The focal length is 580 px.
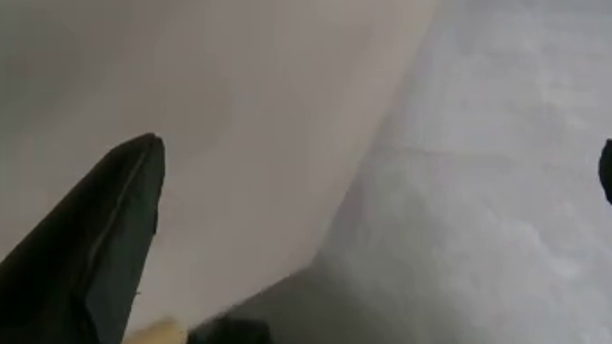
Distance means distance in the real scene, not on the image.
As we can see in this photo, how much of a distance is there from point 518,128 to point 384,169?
173 mm

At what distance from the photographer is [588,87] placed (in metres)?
0.684

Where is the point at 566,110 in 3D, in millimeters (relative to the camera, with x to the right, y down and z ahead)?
(318, -75, 688)

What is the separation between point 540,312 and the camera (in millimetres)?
679

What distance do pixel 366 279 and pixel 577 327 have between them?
0.844 feet

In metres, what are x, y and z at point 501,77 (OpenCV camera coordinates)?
(0.241, -0.117, 0.701)

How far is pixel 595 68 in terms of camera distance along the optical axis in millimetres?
682

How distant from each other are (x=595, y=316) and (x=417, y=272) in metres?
0.214

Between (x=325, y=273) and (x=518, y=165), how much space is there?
0.276 m

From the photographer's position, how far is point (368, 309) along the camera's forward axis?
2.372 feet

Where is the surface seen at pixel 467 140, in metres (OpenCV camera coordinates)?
(0.200, -0.038, 0.708)

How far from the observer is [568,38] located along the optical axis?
686 mm

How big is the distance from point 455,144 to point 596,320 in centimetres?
26.7

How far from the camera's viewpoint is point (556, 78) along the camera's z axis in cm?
69.0

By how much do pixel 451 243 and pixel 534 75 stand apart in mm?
231

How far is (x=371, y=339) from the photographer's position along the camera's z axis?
72.0 cm

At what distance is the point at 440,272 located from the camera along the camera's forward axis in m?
0.705

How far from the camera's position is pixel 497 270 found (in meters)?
0.692
